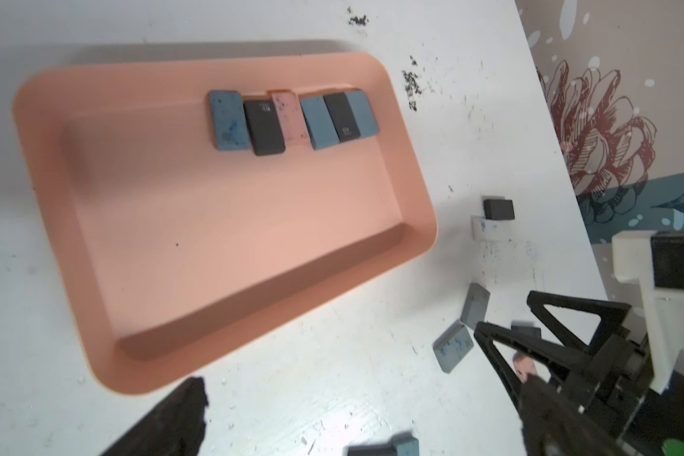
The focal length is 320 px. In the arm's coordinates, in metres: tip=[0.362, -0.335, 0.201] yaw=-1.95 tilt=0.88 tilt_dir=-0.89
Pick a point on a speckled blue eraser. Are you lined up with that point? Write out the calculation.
Speckled blue eraser: at (361, 108)
Spot straight below the gripper: (249, 342)
Offset right in the image ~ 0.096 m
Offset up in the image ~ 0.202 m
Image right, in the arm's axes = (cos(yaw), sin(yaw)) = (cos(-1.95), sin(-1.95)) = (-0.370, -0.929)
Image up, in the arm's axes = (-sin(yaw), cos(yaw)) = (0.929, -0.370)
Move = offset right * image right + offset up * image up = 0.096 * (-0.370, -0.929) + 0.202 * (0.929, -0.370) = (0.152, -0.164) m
New position = tip + move = (0.362, -0.335) + (0.152, -0.164) = (0.514, -0.499) m
Length of the move = sqrt(0.152**2 + (-0.164)**2) = 0.224 m
Lined up (within 0.02 m)? 0.224 >= 0.02, so no
